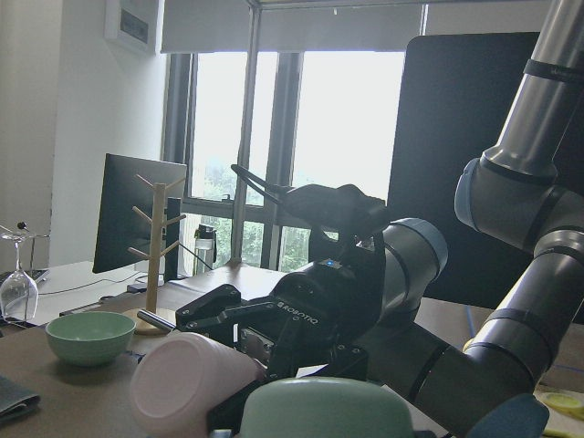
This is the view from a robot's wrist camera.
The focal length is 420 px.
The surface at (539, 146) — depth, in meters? Roughly 0.584 metres
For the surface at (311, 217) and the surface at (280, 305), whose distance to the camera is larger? The surface at (311, 217)
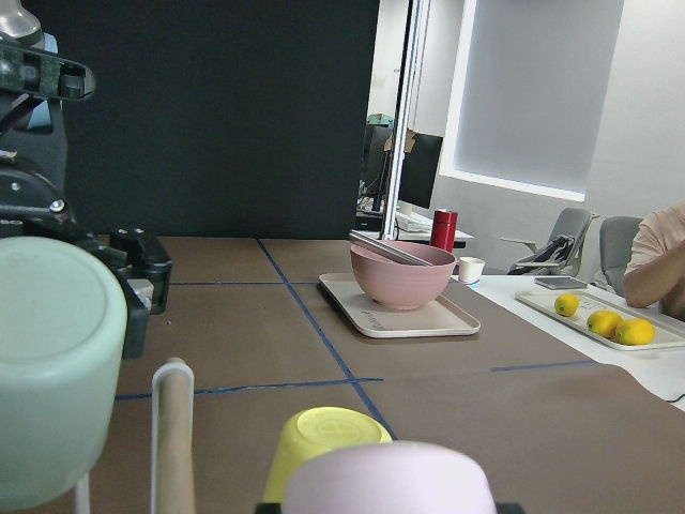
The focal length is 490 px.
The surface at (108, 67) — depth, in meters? Roughly 1.186 metres
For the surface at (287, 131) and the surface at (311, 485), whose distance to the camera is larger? The surface at (287, 131)
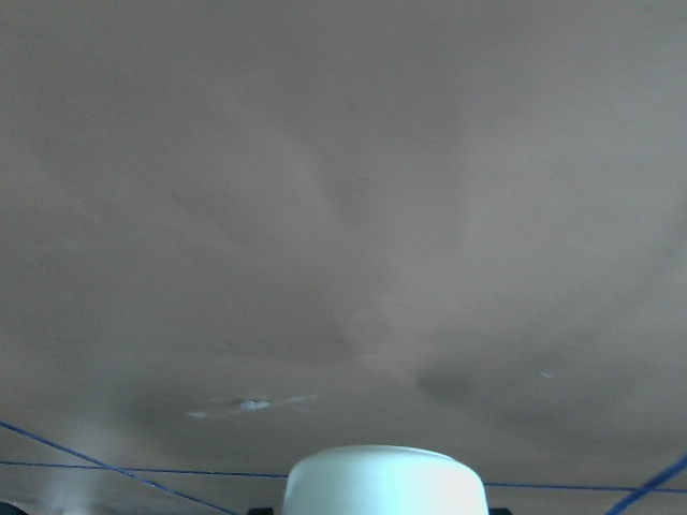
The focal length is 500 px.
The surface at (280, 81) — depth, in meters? Roughly 0.102 metres
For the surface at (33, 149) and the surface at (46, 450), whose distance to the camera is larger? The surface at (46, 450)
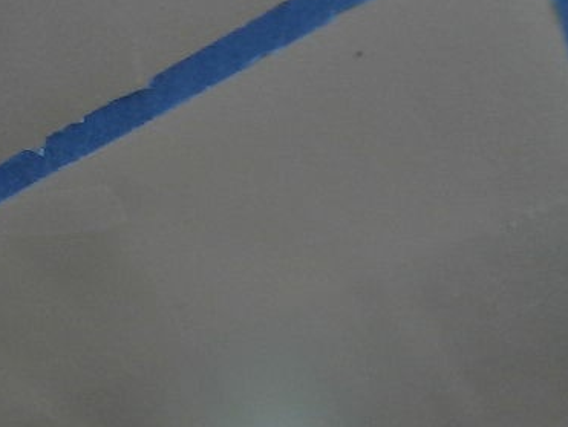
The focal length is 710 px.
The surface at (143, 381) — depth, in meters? Roughly 0.234 metres
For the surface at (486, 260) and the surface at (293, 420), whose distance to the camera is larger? The surface at (293, 420)
